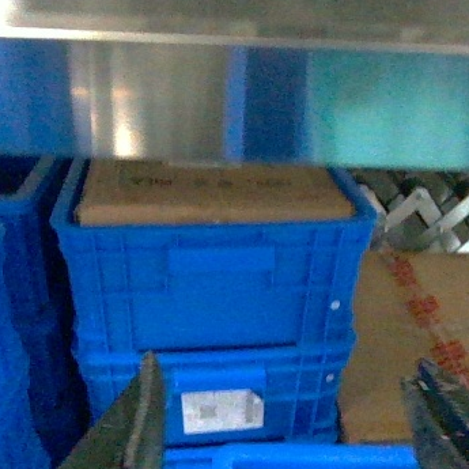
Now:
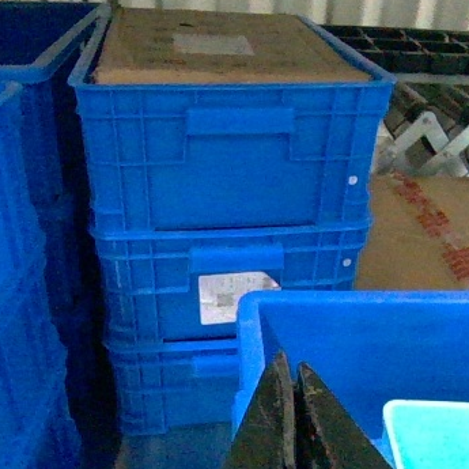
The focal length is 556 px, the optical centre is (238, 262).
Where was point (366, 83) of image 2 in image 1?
[348, 221]
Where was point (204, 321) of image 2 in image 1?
[187, 430]
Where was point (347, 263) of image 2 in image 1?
[330, 378]
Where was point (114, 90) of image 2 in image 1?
[96, 232]
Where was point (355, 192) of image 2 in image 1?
[337, 316]
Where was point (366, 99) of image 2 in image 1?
[347, 235]
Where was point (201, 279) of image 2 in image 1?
[184, 395]
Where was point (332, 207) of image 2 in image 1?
[314, 330]
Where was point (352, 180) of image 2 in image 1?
[335, 305]
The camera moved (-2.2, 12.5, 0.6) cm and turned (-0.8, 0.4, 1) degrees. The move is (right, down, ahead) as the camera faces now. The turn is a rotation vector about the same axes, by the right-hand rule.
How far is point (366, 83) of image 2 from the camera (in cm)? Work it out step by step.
Match in image 1: (348, 221)
Lens distortion: small
Without the rotation = (348, 221) rotated by (0.8, -0.4, -1) degrees = (343, 211)
Parallax in y = 211 - 83 = 128 px
Pixels from centre = 211 - 262 = -51 px
Depth = (focal length * move down - pixels from centre * move ahead) / parallax = (556 * 12.5 - (-51) * 0.6) / 128 = (6950 - (-30.6)) / 128 = 6980.6 / 128 = 54.5 cm
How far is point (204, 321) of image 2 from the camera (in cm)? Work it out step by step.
Match in image 1: (187, 430)
Lens distortion: small
Without the rotation = (187, 430) rotated by (0.8, -0.4, -1) degrees = (186, 423)
Parallax in y = 423 - 321 = 102 px
Pixels from centre = 423 - 262 = 161 px
Depth = (focal length * move down - pixels from centre * move ahead) / parallax = (556 * 12.5 - 161 * 0.6) / 102 = (6950 - 96.6) / 102 = 6853.4 / 102 = 67.2 cm
